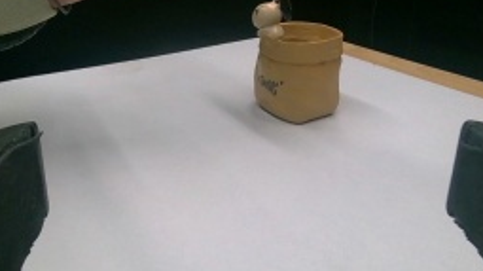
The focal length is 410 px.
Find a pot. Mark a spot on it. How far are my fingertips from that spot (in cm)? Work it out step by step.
Where the fingertips would meet: at (240, 131), depth ≈ 11.2 cm
Pot: at (298, 71), depth ≈ 35.8 cm
Ahead = object depth - fingertip depth = 35.8 - 11.2 = 24.6 cm
Right of the fingertips ≈ 7.0 cm
Down from the fingertips ≈ -3.8 cm
Total distance = sqrt(ahead^2 + right^2 + down^2) = sqrt(24.6^2 + 7.0^2 + (-3.8)^2) = 25.9 cm
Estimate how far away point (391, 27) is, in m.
1.478
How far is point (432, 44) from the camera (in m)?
1.436
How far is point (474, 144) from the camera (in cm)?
8.1
